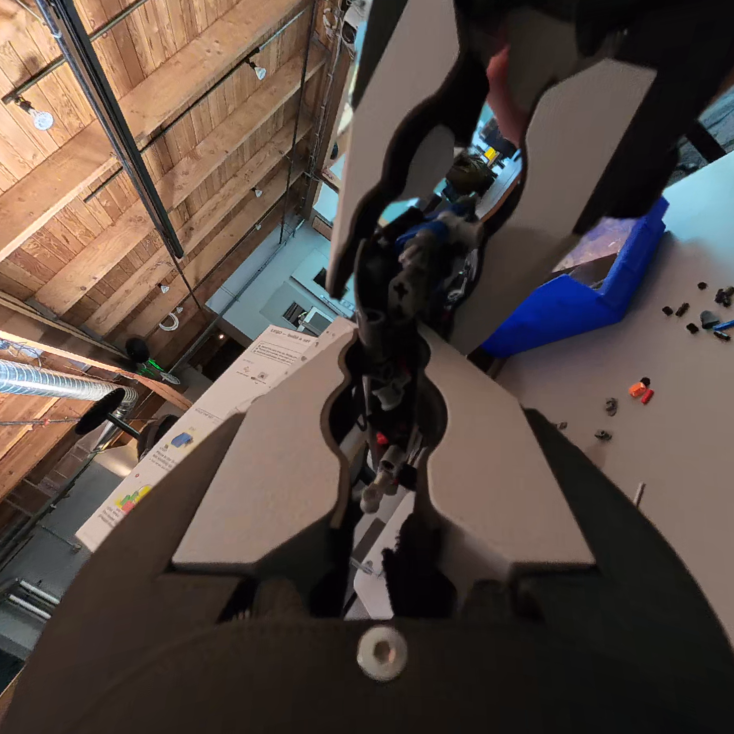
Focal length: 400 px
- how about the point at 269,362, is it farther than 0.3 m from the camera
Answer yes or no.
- Yes.
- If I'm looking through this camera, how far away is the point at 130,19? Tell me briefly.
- About 3.01 m from the camera.
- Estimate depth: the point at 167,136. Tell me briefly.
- About 4.20 m from the camera.
